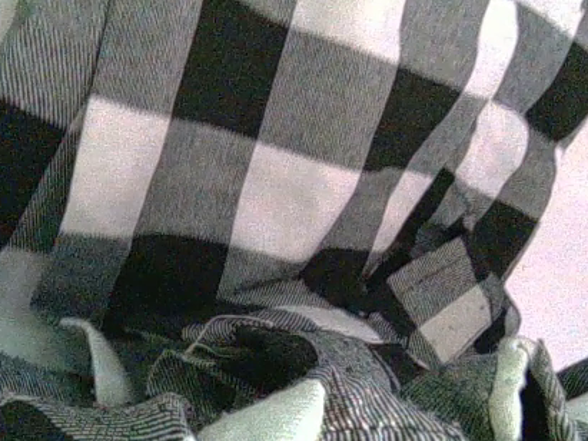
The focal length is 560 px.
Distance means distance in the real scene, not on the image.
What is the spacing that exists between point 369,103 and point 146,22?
0.08 m

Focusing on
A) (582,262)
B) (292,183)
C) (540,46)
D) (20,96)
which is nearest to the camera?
(20,96)

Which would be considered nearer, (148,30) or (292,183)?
(148,30)

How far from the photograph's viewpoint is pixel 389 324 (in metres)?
0.23

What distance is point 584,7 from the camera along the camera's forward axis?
0.849 feet

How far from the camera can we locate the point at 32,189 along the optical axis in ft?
0.49

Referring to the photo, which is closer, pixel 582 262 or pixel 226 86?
pixel 226 86

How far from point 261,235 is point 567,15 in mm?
171

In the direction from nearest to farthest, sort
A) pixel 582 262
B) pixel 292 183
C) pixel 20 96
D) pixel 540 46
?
pixel 20 96
pixel 292 183
pixel 540 46
pixel 582 262

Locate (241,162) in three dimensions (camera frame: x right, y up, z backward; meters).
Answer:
(-0.017, 0.018, -0.177)

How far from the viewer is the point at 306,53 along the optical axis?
0.581 ft

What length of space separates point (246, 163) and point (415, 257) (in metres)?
0.10

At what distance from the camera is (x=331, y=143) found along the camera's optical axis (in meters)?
0.19

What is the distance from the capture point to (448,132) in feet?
0.74

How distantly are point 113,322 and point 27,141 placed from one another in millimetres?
59

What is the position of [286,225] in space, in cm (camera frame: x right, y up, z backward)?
(-0.3, -0.2, -19.2)

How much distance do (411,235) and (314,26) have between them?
104mm

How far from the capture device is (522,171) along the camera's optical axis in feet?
0.90

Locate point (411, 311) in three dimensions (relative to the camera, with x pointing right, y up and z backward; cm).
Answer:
(4.8, -3.8, -23.2)

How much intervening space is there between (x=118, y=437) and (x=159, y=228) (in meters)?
0.10

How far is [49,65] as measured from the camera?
14.7 centimetres

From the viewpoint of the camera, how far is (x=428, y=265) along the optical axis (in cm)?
24.3

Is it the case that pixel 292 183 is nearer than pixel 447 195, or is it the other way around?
pixel 292 183
